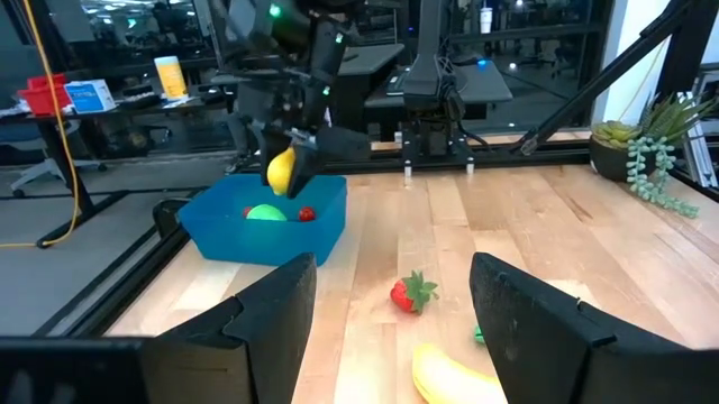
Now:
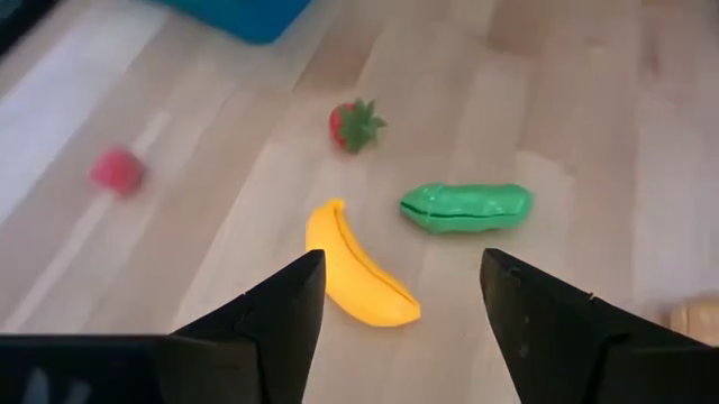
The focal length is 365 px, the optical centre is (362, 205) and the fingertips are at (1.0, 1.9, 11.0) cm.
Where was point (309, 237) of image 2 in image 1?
[420, 370]
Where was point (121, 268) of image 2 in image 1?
out of view
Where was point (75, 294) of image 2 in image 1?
out of view
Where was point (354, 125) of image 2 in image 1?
[415, 289]
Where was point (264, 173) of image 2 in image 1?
[355, 346]
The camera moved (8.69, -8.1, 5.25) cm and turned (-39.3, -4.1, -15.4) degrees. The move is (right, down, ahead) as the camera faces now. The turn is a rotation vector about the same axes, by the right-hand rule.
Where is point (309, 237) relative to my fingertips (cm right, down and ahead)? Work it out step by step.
Match in image 1: (420, 370)
Lens distortion: small
With the camera's turn undone = (420, 370) rotated by (39.3, 4.1, 15.4) degrees = (433, 123)
Disparity in x = 433 - 309 = 124 px
Pixels from centre = 433 - 362 = 71 px
Depth = (focal length * move right - pixels from centre * move ahead) / disparity = (365 * 8.69 - 71 * 5.25) / 124 = (3171.85 - 372.75) / 124 = 2799.1 / 124 = 22.6 cm
Right of the camera = (x - centre x) * depth / focal length = (309 - 362) * 22.6 / 365 = -3.3 cm
Down from the camera = (y - centre y) * depth / focal length = (237 - 205) * 22.6 / 365 = 2.0 cm
From the fingertips = (right, down, depth) - fingertips = (-3.3, 2.0, 22.6) - (1.0, 1.9, 11.0) = (-4.3, 0.1, 11.6) cm
Would closing now pinch that exact spot? no
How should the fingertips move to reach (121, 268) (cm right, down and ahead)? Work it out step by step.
Match in image 1: out of view, so can't triangulate
Estimated depth: about 23.2 cm
Right of the camera: about -15.5 cm
Down from the camera: about 4.1 cm
From the fingertips = (right, down, depth) - fingertips = (-15.5, 4.1, 23.2) - (1.0, 1.9, 11.0) = (-16.5, 2.2, 12.2) cm
Would closing now pinch that exact spot? no
